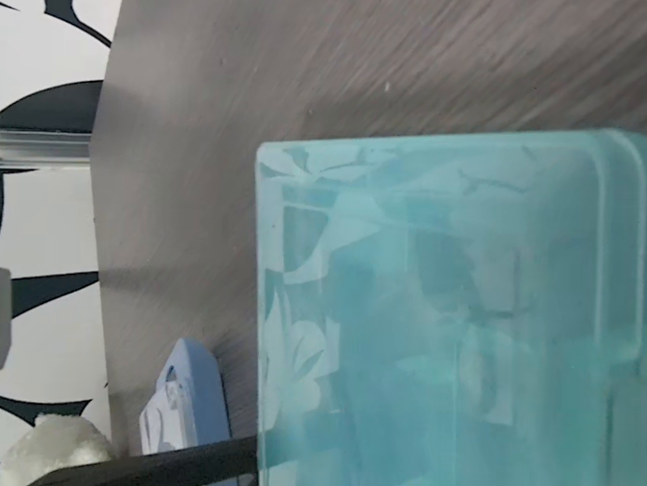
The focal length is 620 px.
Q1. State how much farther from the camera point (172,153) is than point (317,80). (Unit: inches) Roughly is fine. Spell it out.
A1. Nine inches

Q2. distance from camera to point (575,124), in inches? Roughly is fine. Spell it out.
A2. Four inches

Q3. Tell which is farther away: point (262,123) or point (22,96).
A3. Point (22,96)

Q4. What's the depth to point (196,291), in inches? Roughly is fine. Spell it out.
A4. Sixteen inches

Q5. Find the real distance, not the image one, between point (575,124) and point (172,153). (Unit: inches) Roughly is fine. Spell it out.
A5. Fifteen inches

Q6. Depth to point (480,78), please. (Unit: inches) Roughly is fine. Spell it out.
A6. Five inches

